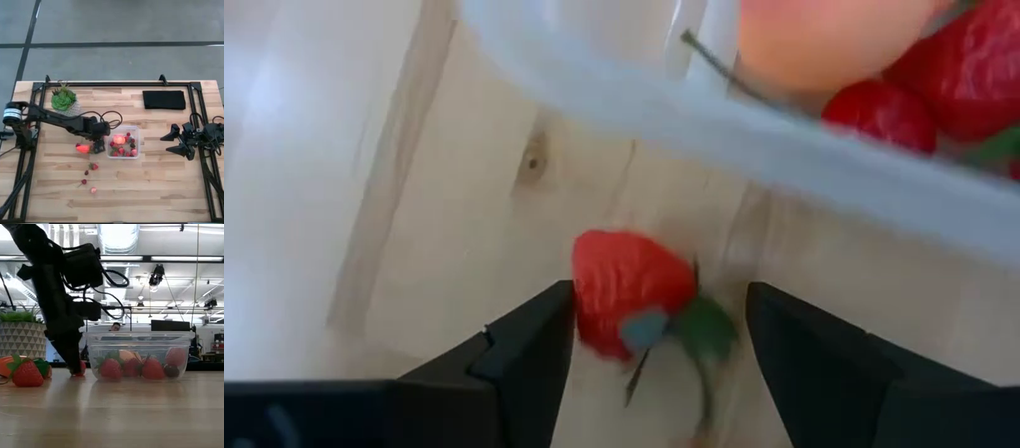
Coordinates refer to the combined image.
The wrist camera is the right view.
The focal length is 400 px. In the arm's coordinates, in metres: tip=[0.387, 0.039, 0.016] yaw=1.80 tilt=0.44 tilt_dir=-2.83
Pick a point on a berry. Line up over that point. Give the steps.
Berry: pixel (629, 288)
Going straight down, the gripper lands at: (662, 297)
Offset right in the picture ≈ -0.009 m
Offset up in the picture ≈ 0.003 m
Picture right, in the arm's axes = (cos(yaw), sin(yaw)) = (cos(1.80), sin(1.80)) = (-0.227, 0.974)
Picture up, in the arm's axes = (-sin(yaw), cos(yaw)) = (-0.974, -0.227)
Move = offset right * picture right + offset up * picture up = -0.009 * (-0.227, 0.974) + 0.003 * (-0.974, -0.227) = (-0.001, -0.009) m
Target = tip + move = (0.387, 0.039) + (-0.001, -0.009) = (0.386, 0.030) m
Length of the move = sqrt((-0.001)^2 + (-0.009)^2) = 0.009 m
Lined up before the move (within 0.02 m)? 0.009 < 0.02, so yes
